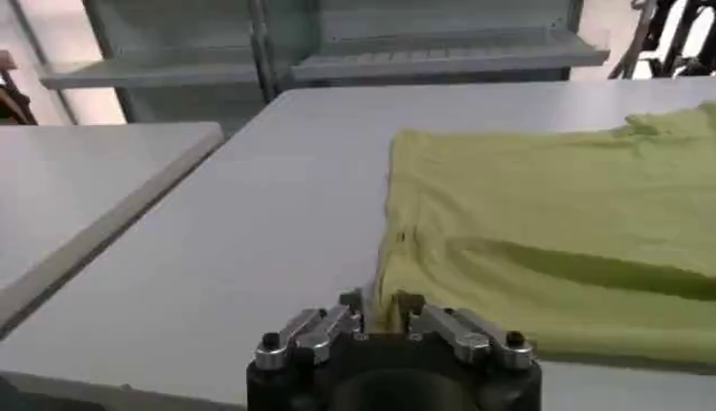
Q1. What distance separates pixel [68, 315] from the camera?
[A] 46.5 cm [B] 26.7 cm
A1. B

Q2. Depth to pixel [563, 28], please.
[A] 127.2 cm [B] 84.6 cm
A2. A

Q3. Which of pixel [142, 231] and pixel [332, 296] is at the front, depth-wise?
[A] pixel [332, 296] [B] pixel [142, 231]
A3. A

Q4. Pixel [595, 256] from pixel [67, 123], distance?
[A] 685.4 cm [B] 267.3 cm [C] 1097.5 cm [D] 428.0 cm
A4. B

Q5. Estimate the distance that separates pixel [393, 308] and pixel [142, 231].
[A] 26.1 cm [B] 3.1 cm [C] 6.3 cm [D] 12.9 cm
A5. A

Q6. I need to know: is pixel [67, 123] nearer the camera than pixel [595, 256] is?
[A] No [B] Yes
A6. A

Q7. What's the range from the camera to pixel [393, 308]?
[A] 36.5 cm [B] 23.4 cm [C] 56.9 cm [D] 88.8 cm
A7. B

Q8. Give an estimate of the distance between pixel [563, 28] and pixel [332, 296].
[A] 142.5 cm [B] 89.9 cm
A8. A

